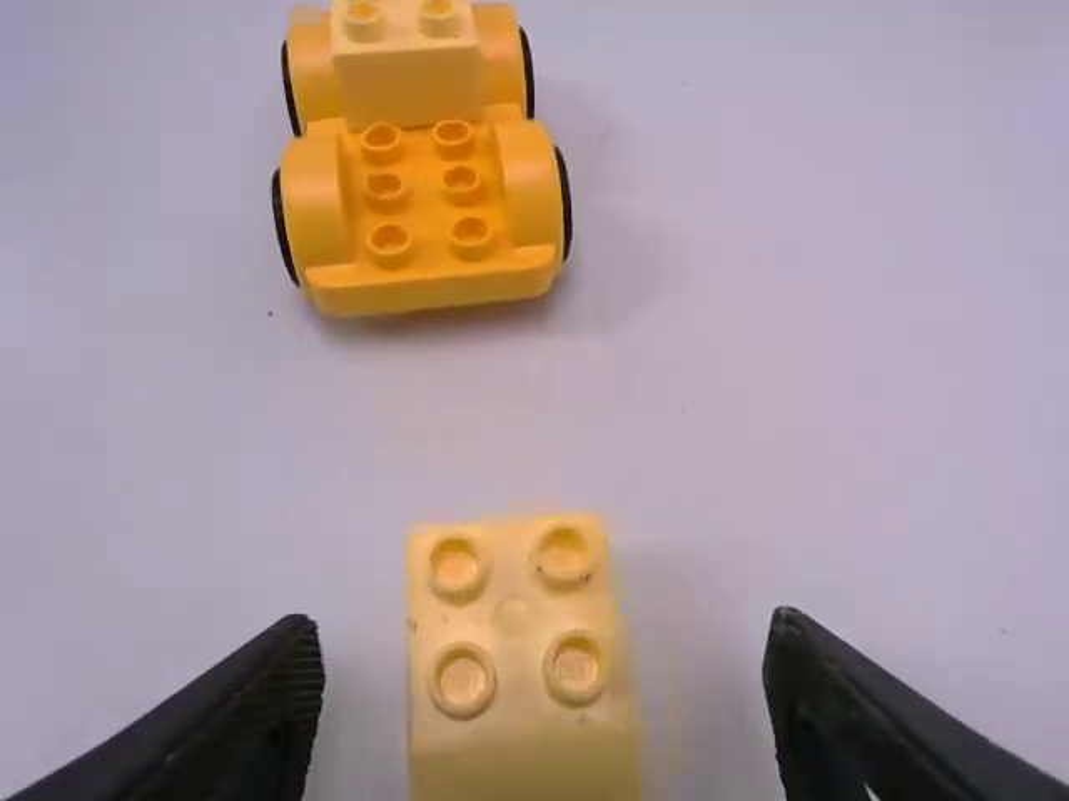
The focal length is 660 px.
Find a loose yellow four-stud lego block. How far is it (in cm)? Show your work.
Location: (520, 670)
Edges: (408, 659), (627, 657)
Size in the image = sqrt((627 - 408)**2 + (659 - 657)**2) = 219 px
Physical size ~ 3.1 cm
Distance from the camera = focal length * physical size / size in the image = 660 * 3.1 / 219 = 9.3 cm
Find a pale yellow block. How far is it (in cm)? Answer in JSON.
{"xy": [410, 75], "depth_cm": 14.3}
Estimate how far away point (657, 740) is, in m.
0.108
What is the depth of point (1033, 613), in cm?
12.1
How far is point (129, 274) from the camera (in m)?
0.155
